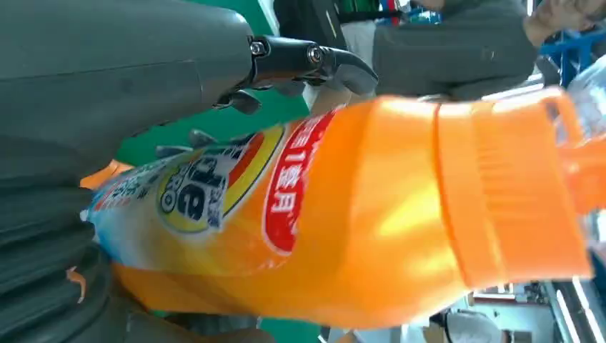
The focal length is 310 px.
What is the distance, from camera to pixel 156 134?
1.349ft
